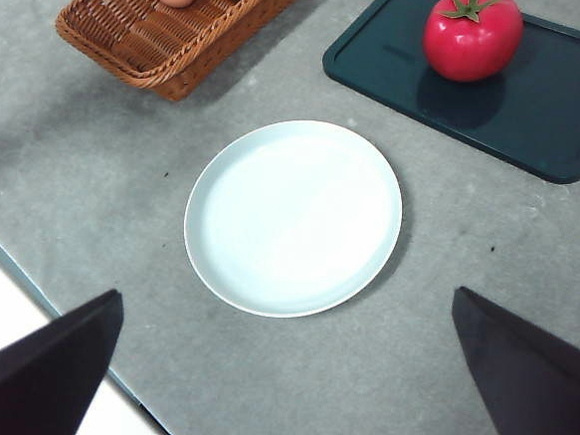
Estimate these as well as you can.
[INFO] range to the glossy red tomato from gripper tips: 0.335 metres.
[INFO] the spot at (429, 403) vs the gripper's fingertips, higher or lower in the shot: Lower.
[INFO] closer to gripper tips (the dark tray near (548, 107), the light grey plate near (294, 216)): The light grey plate.
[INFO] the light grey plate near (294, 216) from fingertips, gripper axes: Right: 0.006 metres, down: 0.087 metres, forward: 0.253 metres.
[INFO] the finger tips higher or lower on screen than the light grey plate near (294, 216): Lower.
